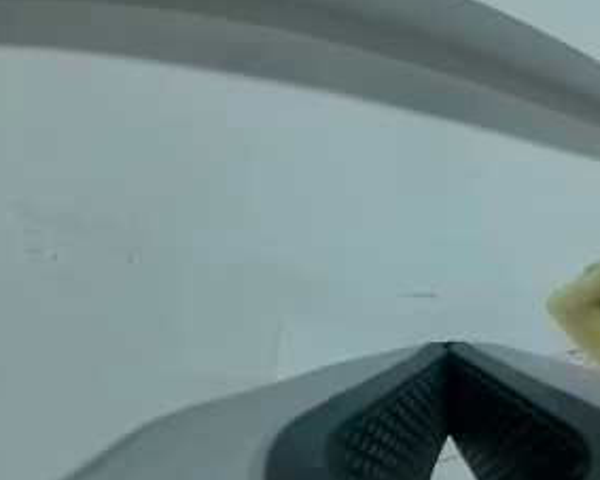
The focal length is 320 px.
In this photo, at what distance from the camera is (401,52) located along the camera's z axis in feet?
1.746

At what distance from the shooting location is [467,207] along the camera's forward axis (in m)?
0.564

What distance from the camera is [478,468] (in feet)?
0.279

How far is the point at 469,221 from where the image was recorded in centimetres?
56.7

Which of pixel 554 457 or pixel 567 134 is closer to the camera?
pixel 554 457

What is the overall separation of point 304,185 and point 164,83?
0.295 m

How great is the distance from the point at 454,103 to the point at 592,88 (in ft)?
1.394

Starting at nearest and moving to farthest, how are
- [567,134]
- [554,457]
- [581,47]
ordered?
[554,457] → [581,47] → [567,134]

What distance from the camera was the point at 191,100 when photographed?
1.750ft

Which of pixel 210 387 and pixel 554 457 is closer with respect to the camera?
pixel 554 457

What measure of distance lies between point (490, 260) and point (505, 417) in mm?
603

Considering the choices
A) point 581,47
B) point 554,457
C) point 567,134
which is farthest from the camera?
point 567,134

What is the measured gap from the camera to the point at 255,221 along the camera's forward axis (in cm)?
55.5

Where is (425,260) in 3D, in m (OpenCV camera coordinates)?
(0.228, 0.042, 0.570)

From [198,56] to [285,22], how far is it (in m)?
0.162

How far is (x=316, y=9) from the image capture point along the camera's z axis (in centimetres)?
52.0

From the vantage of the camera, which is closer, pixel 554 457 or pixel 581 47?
pixel 554 457

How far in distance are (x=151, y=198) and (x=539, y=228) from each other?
76.7 cm

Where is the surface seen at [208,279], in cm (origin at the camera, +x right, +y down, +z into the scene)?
(-15.0, 6.4, 56.0)

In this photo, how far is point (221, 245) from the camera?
55.6 cm

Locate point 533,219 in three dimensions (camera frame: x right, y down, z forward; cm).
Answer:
(50.0, -3.3, 57.2)

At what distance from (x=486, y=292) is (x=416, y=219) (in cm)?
22.3

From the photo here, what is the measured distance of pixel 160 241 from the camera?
21.77 inches
